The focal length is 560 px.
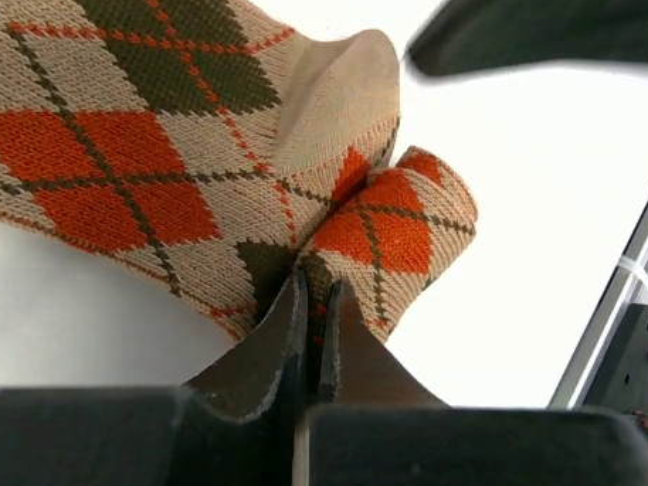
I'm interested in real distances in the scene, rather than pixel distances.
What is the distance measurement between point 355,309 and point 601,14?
0.075 metres

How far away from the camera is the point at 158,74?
126 millimetres

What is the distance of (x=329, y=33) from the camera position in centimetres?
17.3

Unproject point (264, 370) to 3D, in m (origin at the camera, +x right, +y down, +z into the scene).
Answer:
(-0.009, 0.020, 0.088)

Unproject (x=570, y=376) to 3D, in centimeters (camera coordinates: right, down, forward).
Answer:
(13.2, 7.1, 29.2)

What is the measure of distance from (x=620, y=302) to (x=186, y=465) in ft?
1.096

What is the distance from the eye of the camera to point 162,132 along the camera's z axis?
128mm

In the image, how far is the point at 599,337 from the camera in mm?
304

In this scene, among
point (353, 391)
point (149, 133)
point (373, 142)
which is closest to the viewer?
point (353, 391)

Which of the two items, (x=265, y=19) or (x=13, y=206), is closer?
(x=13, y=206)

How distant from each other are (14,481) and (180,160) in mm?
105

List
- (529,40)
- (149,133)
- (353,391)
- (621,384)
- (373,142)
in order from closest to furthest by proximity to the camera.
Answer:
(353,391) → (529,40) → (149,133) → (373,142) → (621,384)

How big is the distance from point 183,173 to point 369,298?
5.5 cm

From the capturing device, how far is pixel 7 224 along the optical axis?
112 mm

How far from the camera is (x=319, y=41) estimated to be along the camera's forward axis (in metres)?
0.156

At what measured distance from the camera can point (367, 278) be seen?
0.467 ft

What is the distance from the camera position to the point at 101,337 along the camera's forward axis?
135mm

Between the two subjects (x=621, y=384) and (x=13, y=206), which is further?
(x=621, y=384)

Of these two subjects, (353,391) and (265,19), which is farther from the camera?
(265,19)

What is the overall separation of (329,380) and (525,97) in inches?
8.15

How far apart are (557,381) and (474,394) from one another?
0.076 metres

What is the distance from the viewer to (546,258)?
10.53 inches

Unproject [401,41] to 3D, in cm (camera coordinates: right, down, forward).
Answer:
(2.8, -7.1, 19.3)
